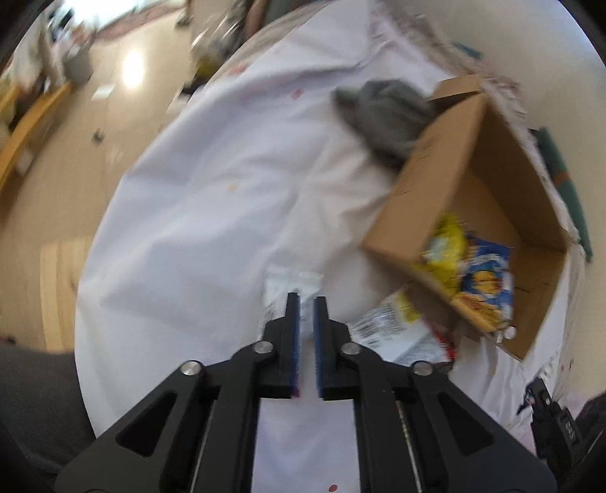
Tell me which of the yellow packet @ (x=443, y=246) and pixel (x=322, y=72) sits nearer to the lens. yellow packet @ (x=443, y=246)
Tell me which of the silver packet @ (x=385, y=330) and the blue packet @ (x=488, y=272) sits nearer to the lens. silver packet
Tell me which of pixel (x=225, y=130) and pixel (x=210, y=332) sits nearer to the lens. pixel (x=210, y=332)
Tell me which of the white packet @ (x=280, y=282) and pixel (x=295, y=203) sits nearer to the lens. white packet @ (x=280, y=282)
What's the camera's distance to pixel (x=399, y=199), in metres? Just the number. 0.207
